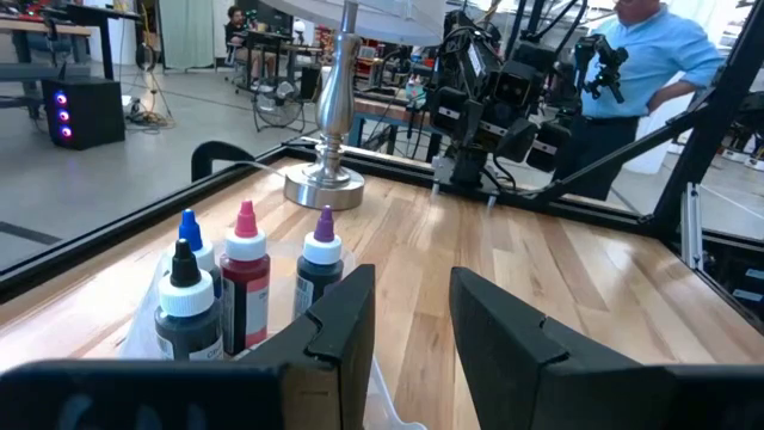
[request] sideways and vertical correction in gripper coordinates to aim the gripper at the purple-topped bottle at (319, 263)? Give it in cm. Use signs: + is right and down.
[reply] -5.7, 6.8
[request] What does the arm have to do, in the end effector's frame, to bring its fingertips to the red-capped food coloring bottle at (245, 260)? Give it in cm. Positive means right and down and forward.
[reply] -10.5, 6.1, 14.0
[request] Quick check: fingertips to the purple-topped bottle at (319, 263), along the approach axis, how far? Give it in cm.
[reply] 15.1
